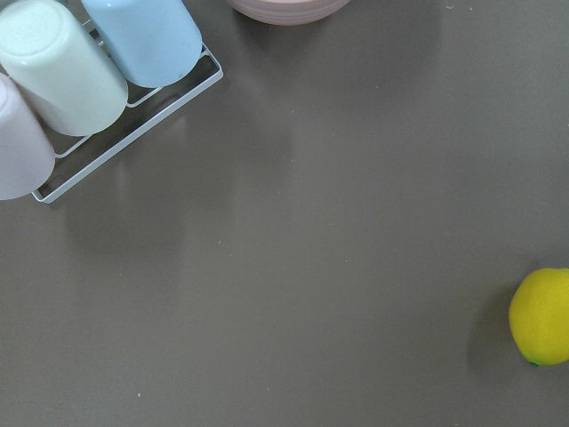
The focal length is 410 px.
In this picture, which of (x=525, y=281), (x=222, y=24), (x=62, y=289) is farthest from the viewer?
(x=222, y=24)

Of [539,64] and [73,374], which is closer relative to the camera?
[73,374]

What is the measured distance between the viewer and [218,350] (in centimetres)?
40.3

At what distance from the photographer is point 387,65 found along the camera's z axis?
43.7 centimetres

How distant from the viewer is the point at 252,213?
419 mm

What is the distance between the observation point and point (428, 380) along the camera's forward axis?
39.9cm

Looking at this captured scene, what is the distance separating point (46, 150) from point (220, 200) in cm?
15.8

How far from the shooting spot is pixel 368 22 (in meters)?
0.443

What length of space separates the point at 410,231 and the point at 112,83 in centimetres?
30.3

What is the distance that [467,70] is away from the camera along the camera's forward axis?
0.436 m

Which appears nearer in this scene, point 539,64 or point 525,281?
point 525,281

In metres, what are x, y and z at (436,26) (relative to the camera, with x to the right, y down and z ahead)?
(0.163, -0.203, 0.442)

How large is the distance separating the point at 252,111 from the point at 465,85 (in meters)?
0.225

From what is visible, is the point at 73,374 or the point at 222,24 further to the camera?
the point at 222,24

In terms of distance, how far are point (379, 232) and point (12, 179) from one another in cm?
32.4

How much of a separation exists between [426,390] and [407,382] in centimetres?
1.9

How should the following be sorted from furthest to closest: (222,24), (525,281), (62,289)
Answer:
1. (222,24)
2. (62,289)
3. (525,281)

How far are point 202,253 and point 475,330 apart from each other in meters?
0.279

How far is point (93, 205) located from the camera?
16.56 inches

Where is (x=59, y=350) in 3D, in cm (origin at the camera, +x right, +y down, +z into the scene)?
(-22.1, 13.2, 40.4)

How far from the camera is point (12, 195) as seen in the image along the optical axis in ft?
1.094

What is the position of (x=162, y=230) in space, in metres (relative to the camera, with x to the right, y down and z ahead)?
(-0.124, 0.015, 0.417)

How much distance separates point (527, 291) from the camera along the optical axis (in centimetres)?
37.6
